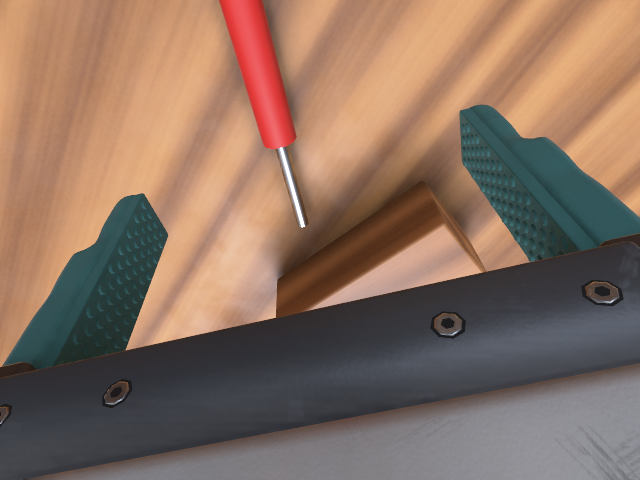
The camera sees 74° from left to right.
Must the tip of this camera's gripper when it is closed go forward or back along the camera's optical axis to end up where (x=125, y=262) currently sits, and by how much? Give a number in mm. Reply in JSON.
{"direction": "back", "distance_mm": 21}

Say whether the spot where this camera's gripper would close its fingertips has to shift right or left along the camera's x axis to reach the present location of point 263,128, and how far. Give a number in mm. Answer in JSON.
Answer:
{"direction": "left", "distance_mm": 25}

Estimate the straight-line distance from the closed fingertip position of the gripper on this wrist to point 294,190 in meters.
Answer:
0.11

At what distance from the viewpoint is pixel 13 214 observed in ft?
0.91

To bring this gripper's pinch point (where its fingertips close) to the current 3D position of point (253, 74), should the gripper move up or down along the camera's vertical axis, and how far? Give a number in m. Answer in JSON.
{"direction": "up", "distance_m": 0.060}

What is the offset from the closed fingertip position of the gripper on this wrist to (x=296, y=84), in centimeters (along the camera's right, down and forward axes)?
(-0.7, -6.4, 8.4)

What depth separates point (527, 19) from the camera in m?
0.22

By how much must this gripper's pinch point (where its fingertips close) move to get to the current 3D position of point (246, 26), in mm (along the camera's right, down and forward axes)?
(-28, -77, 48)

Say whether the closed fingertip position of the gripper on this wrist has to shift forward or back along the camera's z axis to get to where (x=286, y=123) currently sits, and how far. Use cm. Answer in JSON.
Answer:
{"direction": "forward", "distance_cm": 8.1}

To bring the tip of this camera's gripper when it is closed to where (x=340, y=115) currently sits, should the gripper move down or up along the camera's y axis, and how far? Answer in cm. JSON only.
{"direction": "up", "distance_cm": 5.0}

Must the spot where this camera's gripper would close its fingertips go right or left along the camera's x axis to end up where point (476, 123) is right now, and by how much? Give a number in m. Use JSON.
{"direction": "right", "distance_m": 0.054}

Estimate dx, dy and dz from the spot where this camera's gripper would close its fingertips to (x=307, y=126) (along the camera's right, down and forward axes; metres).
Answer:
(-0.001, -0.044, 0.099)

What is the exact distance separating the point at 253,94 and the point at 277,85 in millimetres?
13

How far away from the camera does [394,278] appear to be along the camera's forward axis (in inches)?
10.23

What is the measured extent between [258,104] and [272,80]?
14 millimetres

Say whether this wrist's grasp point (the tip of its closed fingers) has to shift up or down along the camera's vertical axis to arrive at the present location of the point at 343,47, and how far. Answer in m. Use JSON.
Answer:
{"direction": "up", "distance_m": 0.079}

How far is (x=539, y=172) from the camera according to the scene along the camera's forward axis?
0.10 metres

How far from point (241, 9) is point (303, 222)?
127 millimetres

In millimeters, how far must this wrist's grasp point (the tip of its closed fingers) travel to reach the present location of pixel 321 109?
108

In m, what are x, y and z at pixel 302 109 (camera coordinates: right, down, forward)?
(-0.010, -0.075, 0.244)
